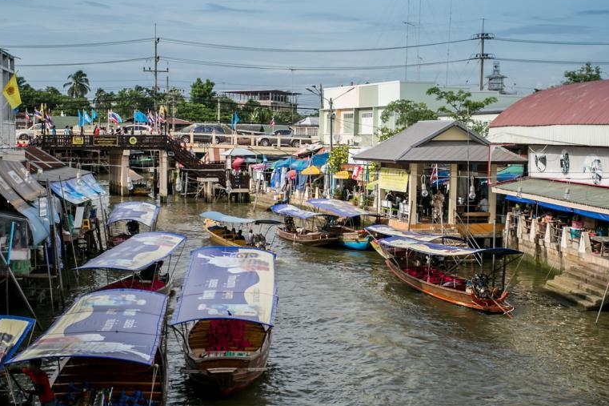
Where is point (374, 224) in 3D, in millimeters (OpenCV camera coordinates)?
(3716, 1161, 40797)

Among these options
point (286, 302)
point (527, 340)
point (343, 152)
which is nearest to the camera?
point (527, 340)

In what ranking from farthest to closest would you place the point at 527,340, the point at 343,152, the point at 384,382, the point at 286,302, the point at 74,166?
the point at 74,166
the point at 343,152
the point at 286,302
the point at 527,340
the point at 384,382

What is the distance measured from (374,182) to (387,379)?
993 inches

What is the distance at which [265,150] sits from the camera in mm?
70186

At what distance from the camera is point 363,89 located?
60179 mm

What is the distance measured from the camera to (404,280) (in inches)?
1137

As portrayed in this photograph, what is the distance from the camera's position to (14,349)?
1317 cm

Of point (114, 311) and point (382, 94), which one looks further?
point (382, 94)

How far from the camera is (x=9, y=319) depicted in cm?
1375

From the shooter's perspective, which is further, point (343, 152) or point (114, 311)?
point (343, 152)

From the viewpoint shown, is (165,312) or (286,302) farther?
(286,302)

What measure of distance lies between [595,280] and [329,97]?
142 ft

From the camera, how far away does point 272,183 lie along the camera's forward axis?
5858 cm

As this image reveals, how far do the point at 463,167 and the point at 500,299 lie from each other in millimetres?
14318

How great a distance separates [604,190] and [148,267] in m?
17.8

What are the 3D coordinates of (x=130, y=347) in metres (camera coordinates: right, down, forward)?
(-2.99, 2.49, 12.90)

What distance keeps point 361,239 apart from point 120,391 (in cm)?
2488

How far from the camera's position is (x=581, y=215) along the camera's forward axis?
102ft

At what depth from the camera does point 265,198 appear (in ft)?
189

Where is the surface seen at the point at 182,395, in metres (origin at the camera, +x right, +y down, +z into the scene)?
(-2.77, 4.40, 17.11)

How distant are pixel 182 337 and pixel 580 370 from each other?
33.5 ft

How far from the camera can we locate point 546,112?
115 ft
